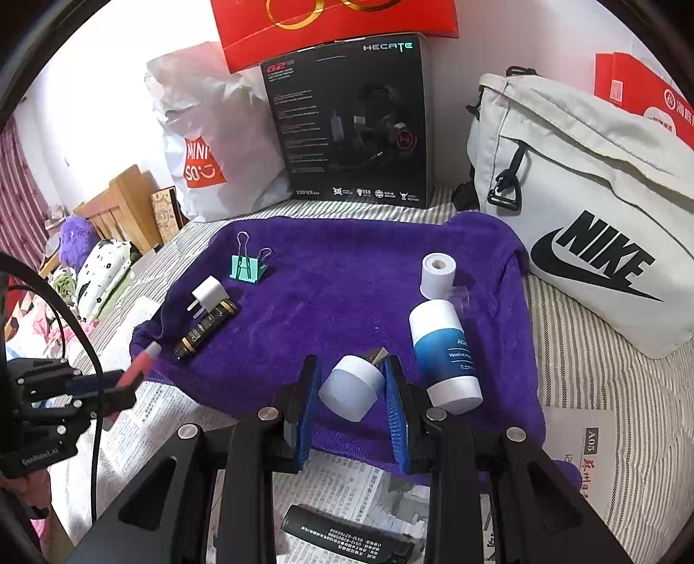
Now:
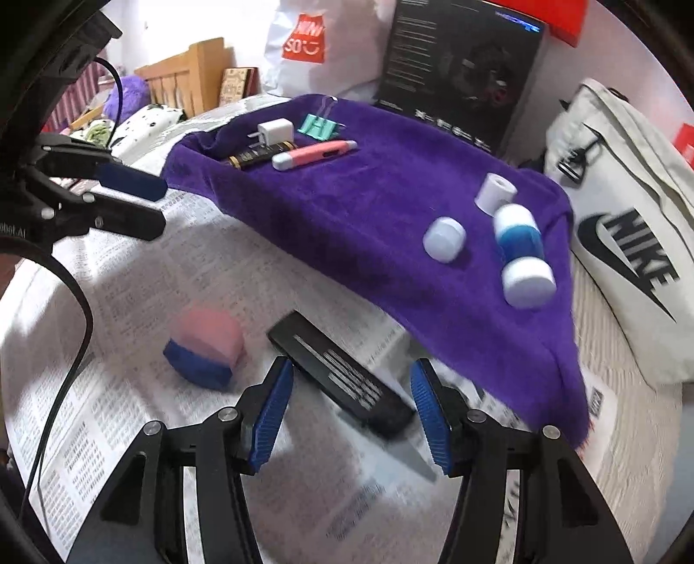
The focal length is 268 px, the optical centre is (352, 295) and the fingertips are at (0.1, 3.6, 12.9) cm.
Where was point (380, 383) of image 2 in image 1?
[378, 536]
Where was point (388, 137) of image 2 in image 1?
[315, 246]
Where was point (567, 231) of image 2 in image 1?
[520, 270]
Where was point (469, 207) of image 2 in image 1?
[414, 301]
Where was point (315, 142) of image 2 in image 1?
[248, 286]
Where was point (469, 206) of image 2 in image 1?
[414, 299]
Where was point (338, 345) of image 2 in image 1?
[336, 519]
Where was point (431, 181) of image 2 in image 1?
[369, 288]
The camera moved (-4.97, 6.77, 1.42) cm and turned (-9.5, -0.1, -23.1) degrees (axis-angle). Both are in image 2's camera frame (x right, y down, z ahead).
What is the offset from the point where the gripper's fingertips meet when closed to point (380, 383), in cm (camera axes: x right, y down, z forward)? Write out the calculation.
Same point in image 1: (378, 536)
Lens distortion: too large to triangulate
Depth ≈ 11.7 cm
Right of the camera ≈ 1.3 cm
Down from the camera ≈ 4.0 cm
From the fingertips = (right, down, depth) - fingertips = (1.3, 4.0, 11.7) - (0.1, 3.6, 12.9) = (1.2, 0.4, -1.2) cm
Would closing now pinch that exact spot? yes
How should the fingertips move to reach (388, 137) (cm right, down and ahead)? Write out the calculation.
Same point in image 1: (315, 246)
Lens distortion: too large to triangulate
Depth ≈ 26.4 cm
Right of the camera ≈ 4.1 cm
Down from the camera ≈ -18.0 cm
From the fingertips = (right, down, depth) - fingertips = (4.1, -18.0, 26.4) - (0.1, 3.6, 12.9) = (4.0, -21.6, 13.5) cm
Would closing now pinch that exact spot? no
